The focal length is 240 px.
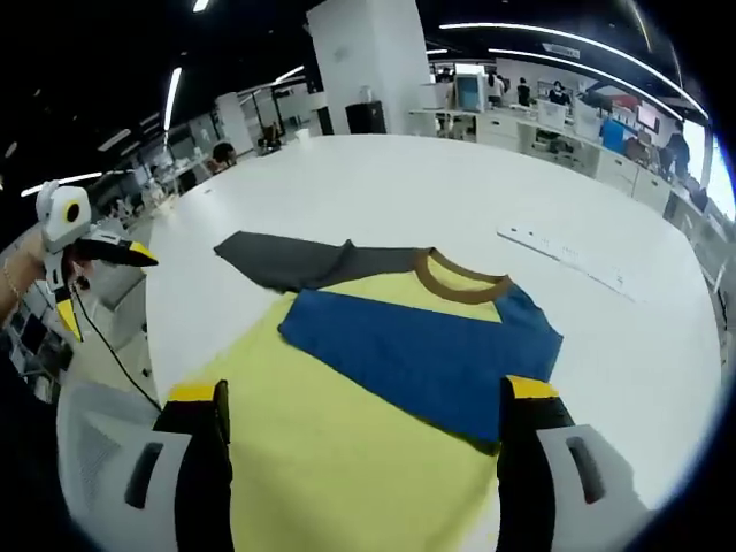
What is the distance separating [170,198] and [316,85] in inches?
105.82

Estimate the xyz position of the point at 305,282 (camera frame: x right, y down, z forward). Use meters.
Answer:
(-0.083, 0.007, 0.346)

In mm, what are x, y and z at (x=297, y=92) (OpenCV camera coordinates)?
(-1619, -4562, 4584)

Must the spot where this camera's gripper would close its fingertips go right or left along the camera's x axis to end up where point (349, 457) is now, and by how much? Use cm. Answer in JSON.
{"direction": "left", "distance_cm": 2.4}

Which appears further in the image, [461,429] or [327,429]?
[327,429]

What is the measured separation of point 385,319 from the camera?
278 mm

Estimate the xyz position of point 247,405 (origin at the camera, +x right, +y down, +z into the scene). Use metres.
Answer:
(-0.126, 0.140, 0.219)

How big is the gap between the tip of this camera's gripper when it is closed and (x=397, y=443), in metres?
0.104

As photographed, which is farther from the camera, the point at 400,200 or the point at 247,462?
the point at 400,200

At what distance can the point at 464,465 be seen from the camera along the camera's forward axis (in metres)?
0.147

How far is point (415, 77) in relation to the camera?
7.226 feet

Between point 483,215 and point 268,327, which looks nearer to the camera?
point 268,327

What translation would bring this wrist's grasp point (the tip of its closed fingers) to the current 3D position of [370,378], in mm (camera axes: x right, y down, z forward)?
(-3, 45, 99)

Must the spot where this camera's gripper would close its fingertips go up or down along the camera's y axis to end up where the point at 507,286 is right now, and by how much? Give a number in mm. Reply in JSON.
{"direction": "up", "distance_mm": 43}

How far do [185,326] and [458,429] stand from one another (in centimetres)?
41.9

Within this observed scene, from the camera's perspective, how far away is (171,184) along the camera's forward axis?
3.727 metres

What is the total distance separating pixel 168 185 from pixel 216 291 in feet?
17.960

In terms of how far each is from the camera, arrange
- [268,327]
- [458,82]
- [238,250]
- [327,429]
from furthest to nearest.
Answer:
[458,82] > [238,250] > [268,327] > [327,429]

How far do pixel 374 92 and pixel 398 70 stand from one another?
42.2cm

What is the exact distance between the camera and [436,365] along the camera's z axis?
22.4 cm

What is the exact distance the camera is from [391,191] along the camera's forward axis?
1.754 ft

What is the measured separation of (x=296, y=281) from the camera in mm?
350

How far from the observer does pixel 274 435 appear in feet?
0.633

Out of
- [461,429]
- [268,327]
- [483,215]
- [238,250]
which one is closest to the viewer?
[461,429]

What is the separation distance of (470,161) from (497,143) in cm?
159.1

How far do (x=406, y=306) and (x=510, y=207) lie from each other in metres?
0.332

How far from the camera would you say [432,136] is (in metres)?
2.841
